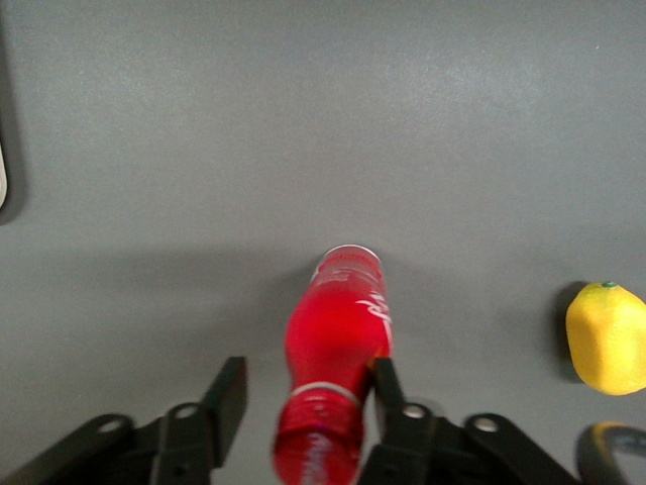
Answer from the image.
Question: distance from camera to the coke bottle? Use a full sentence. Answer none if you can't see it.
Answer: The camera is separated from the coke bottle by 14.3 cm.

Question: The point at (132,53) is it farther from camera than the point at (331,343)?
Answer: Yes

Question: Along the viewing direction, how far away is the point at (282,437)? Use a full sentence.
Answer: Measured from the camera, the point at (282,437) is 11.6 cm away.

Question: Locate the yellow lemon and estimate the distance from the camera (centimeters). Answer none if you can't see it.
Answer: (606,337), 26.4 cm

